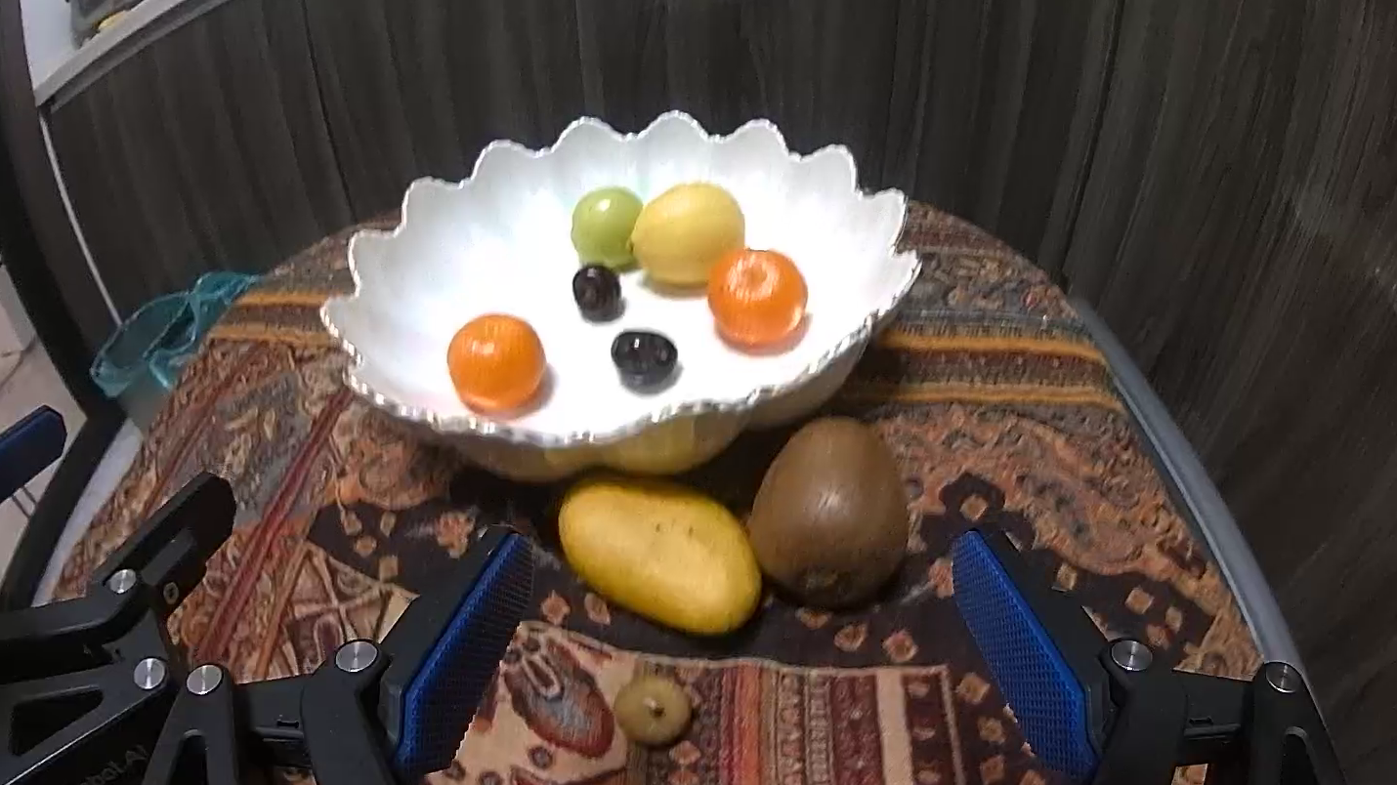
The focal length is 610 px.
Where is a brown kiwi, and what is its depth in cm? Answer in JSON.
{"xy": [829, 512], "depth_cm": 17.4}
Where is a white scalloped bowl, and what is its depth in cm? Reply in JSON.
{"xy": [419, 239], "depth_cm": 30.8}
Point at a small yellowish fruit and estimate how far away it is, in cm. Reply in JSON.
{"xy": [653, 709], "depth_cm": 15.2}
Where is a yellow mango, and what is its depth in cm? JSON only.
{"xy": [659, 554], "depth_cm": 18.3}
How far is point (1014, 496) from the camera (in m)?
0.231
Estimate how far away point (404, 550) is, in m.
0.210
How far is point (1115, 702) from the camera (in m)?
0.061
